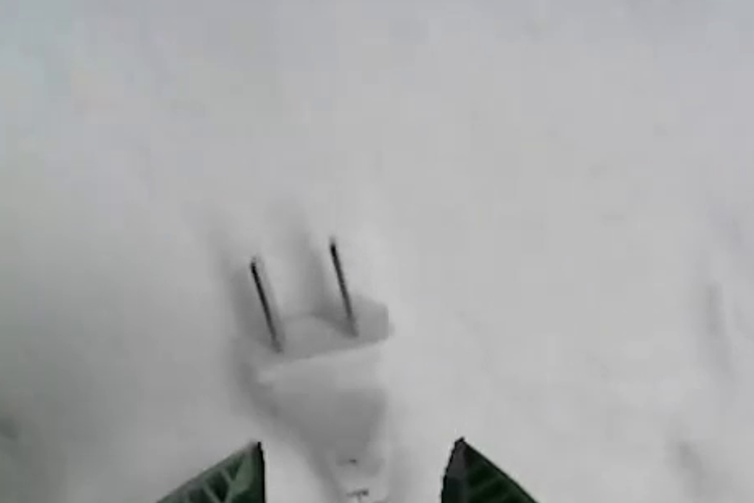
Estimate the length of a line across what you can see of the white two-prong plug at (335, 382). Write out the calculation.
True span ≈ 2.0 cm
Edge pixels: (258, 382), (381, 382)
Span in the image = 381 - 258 = 123 px
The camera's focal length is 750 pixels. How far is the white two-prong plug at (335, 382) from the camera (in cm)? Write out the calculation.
Depth = focal length * true span / span in the image = 750 * 2.0 / 123 = 12.2 cm
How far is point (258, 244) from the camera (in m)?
0.11
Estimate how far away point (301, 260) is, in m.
0.11
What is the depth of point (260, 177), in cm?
10.7
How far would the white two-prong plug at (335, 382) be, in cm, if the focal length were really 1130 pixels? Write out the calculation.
Depth = focal length * true span / span in the image = 1130 * 2.0 / 123 = 18.4 cm
